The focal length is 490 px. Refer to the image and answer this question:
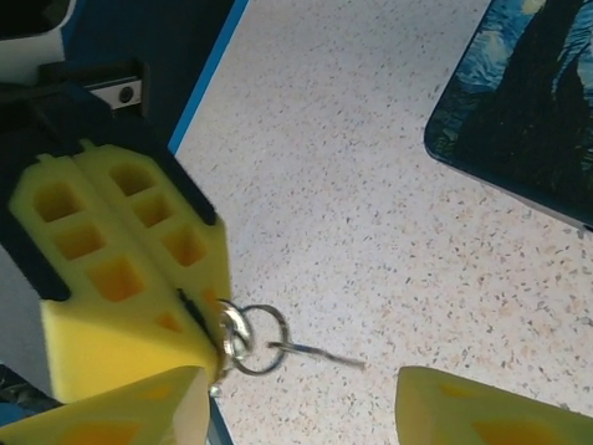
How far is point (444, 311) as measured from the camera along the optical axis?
0.854 ft

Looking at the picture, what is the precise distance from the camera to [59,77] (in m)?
0.144

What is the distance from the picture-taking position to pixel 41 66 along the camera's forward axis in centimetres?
14.2

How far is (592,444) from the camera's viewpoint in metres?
0.063

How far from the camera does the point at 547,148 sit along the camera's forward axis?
159mm

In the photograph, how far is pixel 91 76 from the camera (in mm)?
151

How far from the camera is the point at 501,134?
0.174 metres

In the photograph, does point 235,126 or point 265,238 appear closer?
point 265,238

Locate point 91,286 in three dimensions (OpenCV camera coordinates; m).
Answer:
(-0.043, 0.014, 0.103)

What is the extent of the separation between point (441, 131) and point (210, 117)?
0.447m

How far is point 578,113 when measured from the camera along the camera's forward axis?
153mm

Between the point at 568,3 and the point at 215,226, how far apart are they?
145 mm

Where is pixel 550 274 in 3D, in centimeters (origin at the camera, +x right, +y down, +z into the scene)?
(11.6, 2.3, 22.2)

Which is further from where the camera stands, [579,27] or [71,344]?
[579,27]

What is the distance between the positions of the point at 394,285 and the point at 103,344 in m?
0.215

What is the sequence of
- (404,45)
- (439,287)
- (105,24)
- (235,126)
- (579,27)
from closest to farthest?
(579,27)
(439,287)
(404,45)
(235,126)
(105,24)

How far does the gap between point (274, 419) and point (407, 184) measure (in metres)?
0.187

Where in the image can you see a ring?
[230,336]
